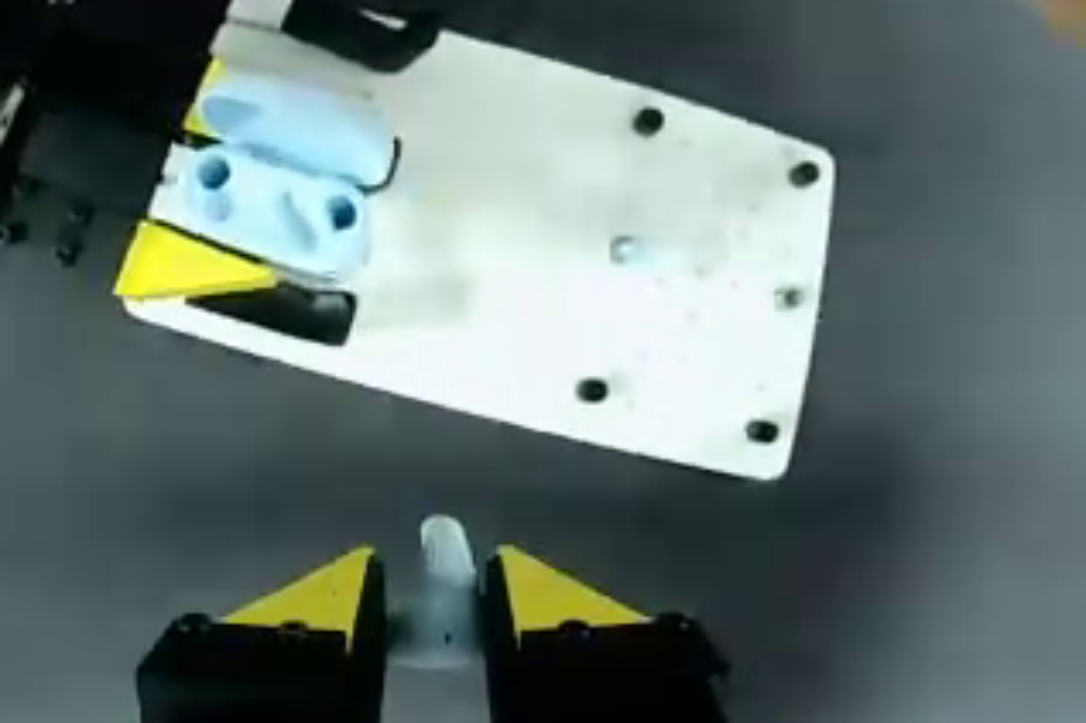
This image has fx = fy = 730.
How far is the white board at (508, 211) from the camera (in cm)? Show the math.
True size ≈ 15.6 cm
Endpoints: (454, 408), (549, 64)
Size in the image = √((549 - 454)² + (408 - 64)²) = 357 px
Depth = focal length × true size / size in the image = 730 × 15.6 / 357 = 31.9 cm
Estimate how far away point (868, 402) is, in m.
0.31
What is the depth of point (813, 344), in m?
0.31
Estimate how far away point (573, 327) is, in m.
0.30
